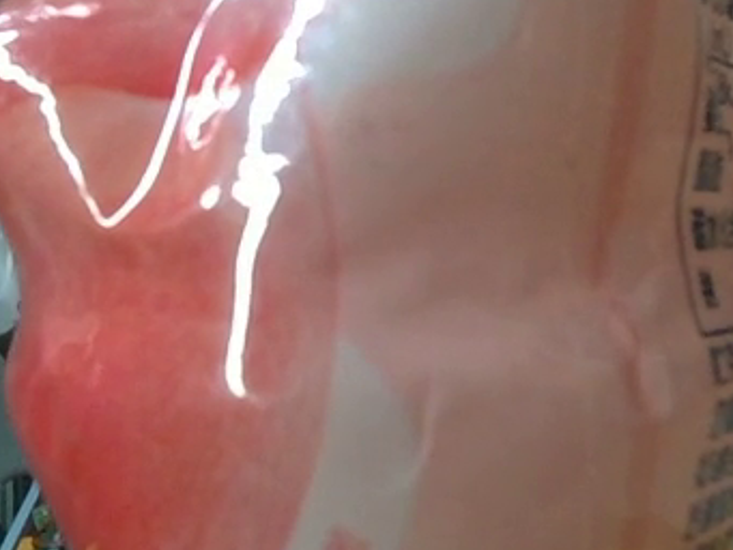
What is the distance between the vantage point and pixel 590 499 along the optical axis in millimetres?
50

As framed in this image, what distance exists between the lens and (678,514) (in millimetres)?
53

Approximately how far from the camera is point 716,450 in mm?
54

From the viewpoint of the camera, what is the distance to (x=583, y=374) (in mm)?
51

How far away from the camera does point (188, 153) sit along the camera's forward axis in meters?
0.05

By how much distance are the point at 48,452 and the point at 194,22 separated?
0.098 feet

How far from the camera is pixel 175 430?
0.05 meters

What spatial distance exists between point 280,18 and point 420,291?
0.02 meters

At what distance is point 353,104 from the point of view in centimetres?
5.0

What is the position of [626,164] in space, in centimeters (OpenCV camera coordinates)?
(1.6, -0.7, 5.3)

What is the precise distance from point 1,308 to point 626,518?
1.354 feet

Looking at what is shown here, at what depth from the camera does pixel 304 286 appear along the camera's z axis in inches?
2.01

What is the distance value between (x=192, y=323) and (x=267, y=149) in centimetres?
1.2

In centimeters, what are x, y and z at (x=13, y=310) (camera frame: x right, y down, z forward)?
(-17.1, 1.7, 41.8)

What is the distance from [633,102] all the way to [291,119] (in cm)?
2.1

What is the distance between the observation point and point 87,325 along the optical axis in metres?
0.06

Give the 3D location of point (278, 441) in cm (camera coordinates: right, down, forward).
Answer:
(-0.5, 1.0, 5.0)
